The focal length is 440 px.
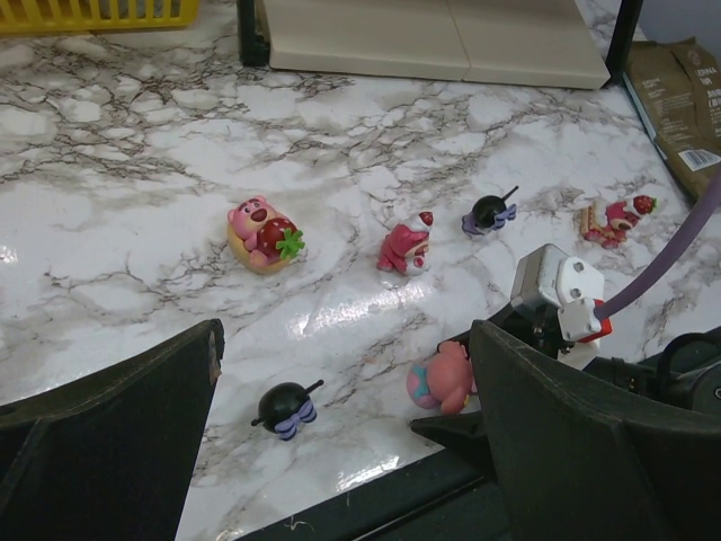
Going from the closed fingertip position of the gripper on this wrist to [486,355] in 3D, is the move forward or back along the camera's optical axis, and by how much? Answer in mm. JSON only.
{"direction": "back", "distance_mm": 19}

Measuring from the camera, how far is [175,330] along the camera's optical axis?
0.338 meters

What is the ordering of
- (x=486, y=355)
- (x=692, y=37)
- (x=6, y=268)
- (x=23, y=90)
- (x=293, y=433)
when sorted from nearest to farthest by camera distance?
1. (x=486, y=355)
2. (x=293, y=433)
3. (x=6, y=268)
4. (x=23, y=90)
5. (x=692, y=37)

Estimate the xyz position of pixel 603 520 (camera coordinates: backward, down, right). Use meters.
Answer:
(-0.069, 0.039, 0.038)

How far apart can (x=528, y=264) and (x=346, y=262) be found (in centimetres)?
18.4

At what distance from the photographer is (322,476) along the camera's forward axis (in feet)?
1.115

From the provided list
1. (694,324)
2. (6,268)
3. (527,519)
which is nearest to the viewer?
(527,519)

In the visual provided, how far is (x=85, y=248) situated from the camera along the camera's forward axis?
0.335 metres

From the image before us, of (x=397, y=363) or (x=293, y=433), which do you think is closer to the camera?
(x=293, y=433)

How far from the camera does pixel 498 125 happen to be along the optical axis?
0.529 metres

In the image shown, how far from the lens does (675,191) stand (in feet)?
1.980

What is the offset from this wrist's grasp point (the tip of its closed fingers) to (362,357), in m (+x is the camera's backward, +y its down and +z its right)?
(-0.231, 0.052, 0.005)

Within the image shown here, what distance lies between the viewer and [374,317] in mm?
396

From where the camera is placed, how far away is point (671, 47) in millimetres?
652

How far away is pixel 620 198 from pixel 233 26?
500 mm

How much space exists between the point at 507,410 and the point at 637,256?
524 mm

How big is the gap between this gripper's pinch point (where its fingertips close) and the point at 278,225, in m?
0.203

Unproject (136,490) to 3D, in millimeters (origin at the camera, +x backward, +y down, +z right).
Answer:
(-95, 47, -49)

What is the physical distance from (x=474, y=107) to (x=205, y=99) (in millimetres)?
306

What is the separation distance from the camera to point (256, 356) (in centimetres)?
35.2

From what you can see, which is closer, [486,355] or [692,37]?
[486,355]

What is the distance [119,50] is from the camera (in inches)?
15.65

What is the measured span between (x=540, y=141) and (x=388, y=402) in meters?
0.379

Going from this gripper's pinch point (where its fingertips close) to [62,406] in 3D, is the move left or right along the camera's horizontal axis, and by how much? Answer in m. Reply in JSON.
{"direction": "left", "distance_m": 0.048}

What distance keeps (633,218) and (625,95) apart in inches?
10.72

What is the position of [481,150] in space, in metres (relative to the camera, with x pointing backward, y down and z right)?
(-0.506, -0.144, 0.136)
